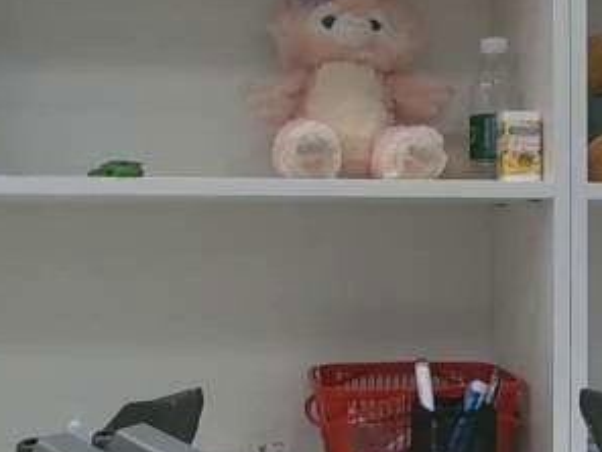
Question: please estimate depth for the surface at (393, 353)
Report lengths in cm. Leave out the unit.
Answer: 107.2

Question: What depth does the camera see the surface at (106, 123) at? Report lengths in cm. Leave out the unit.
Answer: 105.7

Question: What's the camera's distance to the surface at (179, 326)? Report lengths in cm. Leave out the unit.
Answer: 105.8

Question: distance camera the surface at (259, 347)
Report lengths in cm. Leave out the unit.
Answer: 106.3

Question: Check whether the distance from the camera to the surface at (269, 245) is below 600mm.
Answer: no

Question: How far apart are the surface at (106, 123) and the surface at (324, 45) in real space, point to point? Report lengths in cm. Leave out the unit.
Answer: 31.0

